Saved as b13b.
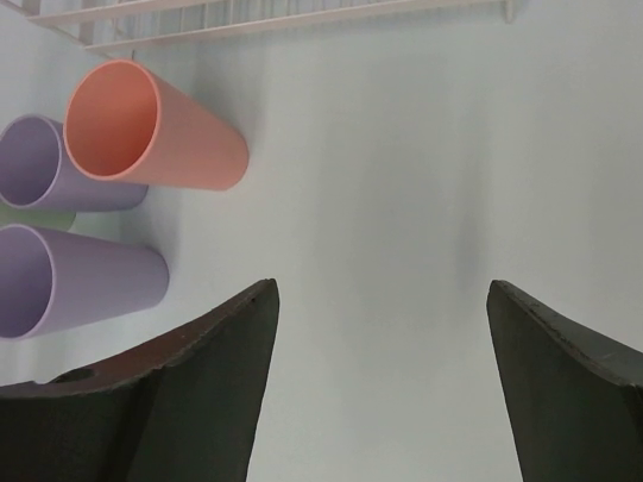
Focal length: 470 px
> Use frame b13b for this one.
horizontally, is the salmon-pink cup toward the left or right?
Left
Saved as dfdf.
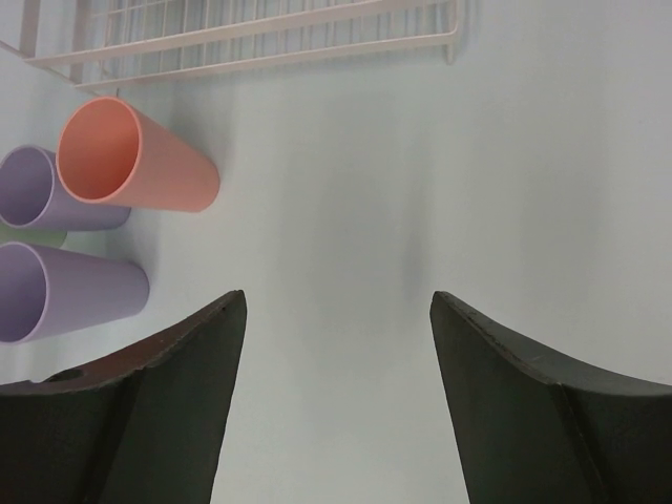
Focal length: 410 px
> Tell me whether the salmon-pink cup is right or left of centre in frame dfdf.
Left
